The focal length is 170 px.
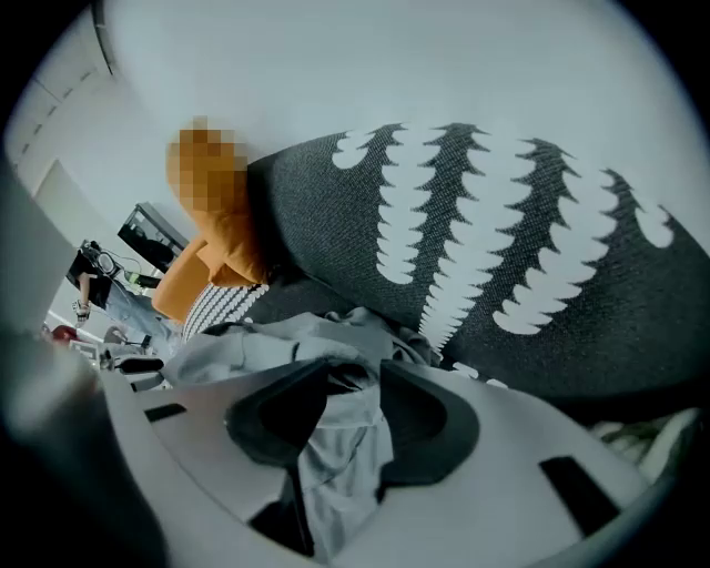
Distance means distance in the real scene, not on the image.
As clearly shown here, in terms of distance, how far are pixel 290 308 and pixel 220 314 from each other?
11.52 inches

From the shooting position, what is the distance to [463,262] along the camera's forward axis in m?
0.123

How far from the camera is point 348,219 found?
184 mm

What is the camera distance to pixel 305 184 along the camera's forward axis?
0.199 metres

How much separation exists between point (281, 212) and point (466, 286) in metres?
0.301

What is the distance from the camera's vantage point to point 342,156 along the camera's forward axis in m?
0.146

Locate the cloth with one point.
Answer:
[256, 344]

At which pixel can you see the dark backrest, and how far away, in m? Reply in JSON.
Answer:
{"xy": [500, 244], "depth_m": 0.094}

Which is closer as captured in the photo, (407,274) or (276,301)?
(407,274)

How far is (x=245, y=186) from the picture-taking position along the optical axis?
0.923ft

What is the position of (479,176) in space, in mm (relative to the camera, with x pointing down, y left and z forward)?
(-68, -81, 83)

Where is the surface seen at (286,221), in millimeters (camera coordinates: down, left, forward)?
(-109, 123, 280)

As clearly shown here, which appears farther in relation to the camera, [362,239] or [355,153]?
[362,239]

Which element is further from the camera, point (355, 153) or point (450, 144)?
point (355, 153)

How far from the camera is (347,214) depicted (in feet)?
0.592

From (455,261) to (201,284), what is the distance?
91.1 centimetres

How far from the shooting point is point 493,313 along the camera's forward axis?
0.427 feet

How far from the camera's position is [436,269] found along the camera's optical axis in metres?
0.146

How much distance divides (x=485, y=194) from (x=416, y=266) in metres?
0.089
